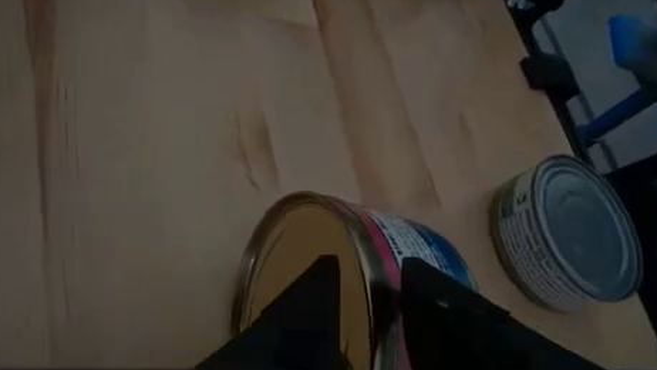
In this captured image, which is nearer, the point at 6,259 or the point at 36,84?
the point at 6,259

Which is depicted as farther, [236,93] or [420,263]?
[236,93]

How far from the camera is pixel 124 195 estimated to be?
6.92 inches

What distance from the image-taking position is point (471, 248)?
248mm

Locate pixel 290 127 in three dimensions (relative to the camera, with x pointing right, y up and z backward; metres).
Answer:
(-0.018, 0.028, -0.226)

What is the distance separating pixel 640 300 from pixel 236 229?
10.85 inches

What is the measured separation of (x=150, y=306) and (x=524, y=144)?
0.843 ft

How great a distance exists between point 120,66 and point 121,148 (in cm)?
4.0

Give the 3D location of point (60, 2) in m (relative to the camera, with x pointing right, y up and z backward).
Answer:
(-0.114, 0.078, -0.198)

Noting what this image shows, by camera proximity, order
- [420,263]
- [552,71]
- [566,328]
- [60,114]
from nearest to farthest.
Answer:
[420,263] → [60,114] → [566,328] → [552,71]

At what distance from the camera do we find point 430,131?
272 mm

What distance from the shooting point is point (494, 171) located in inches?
11.20

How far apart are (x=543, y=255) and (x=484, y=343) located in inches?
7.44

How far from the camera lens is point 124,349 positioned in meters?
0.153

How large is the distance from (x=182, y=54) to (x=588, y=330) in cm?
26.8

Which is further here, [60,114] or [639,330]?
[639,330]

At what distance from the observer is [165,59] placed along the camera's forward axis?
0.691ft

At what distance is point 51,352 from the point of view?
0.472 feet

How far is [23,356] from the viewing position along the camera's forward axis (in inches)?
5.51

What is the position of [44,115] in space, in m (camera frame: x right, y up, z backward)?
(-0.107, 0.026, -0.175)

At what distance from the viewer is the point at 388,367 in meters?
0.098

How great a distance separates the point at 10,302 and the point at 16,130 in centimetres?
6.3

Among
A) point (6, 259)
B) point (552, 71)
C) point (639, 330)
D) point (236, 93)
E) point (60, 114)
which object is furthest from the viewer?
point (552, 71)
